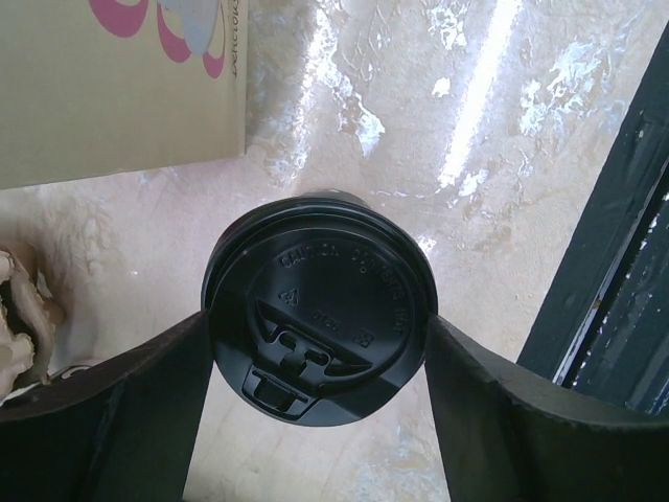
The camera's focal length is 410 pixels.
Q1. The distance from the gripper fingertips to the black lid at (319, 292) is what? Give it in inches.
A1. 0.7

